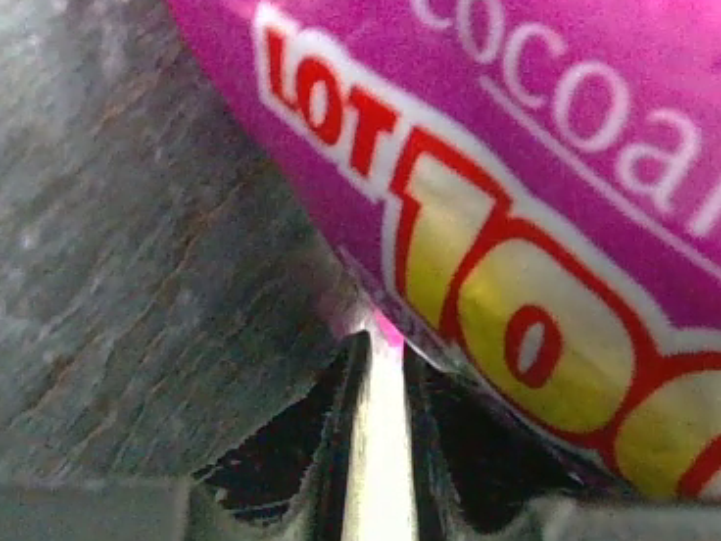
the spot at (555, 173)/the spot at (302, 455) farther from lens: spot at (302, 455)
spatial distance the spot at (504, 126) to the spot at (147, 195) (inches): 1.9
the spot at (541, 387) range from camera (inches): 2.9
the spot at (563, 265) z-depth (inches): 2.6
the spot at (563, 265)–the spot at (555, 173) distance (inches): 0.3
